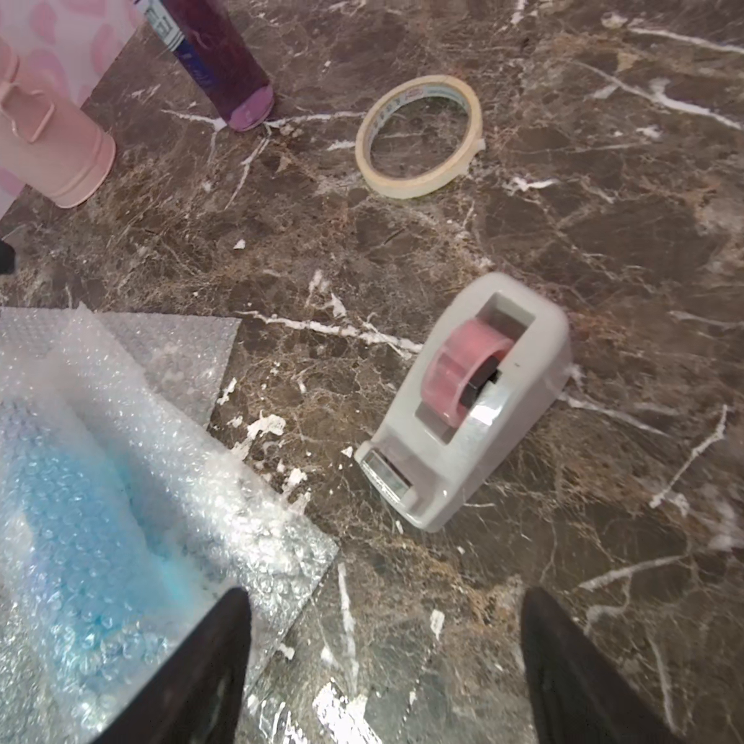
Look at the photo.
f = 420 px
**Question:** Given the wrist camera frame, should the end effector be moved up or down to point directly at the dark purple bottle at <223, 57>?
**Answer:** up

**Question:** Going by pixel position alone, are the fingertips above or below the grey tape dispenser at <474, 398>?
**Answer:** below

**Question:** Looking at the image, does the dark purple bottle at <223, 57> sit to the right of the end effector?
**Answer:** no

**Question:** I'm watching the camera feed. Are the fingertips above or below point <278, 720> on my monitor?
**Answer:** above

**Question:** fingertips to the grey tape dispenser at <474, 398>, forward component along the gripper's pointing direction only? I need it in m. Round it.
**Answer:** 0.10 m

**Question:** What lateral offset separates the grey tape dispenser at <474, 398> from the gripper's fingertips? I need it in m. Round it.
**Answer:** right: 0.04 m

